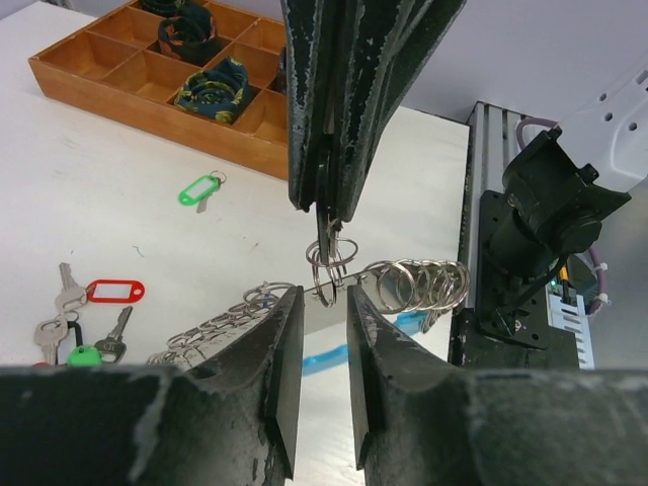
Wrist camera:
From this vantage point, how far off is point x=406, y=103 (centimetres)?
approx. 66.0 centimeters
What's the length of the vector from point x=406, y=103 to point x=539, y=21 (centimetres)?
approx. 21.4 centimeters
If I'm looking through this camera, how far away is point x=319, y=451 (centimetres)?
approx. 29.8 centimeters
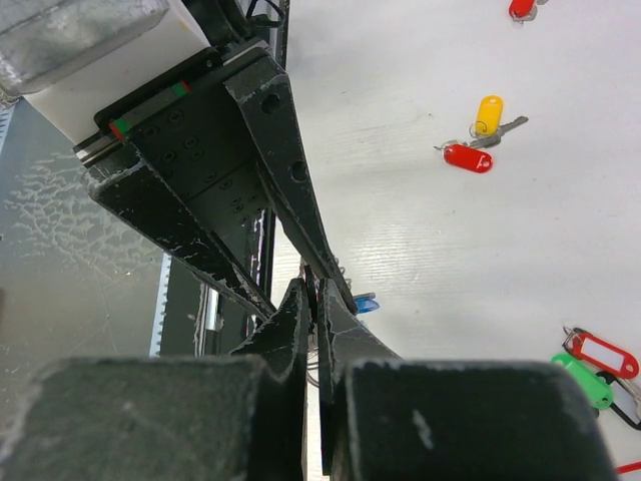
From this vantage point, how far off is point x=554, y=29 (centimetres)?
approx. 41.6 centimeters
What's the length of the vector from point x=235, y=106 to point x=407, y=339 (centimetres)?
approx. 28.3 centimeters
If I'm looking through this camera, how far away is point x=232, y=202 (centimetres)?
approx. 19.4 centimeters
